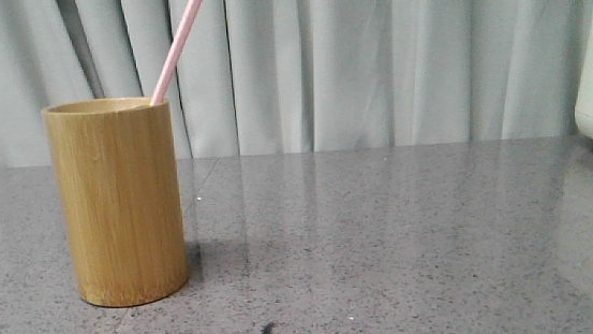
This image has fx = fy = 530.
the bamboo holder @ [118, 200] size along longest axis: 15.0 centimeters.
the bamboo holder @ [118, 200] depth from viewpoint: 33.3 centimeters.
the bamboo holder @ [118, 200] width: 7.5 centimeters.
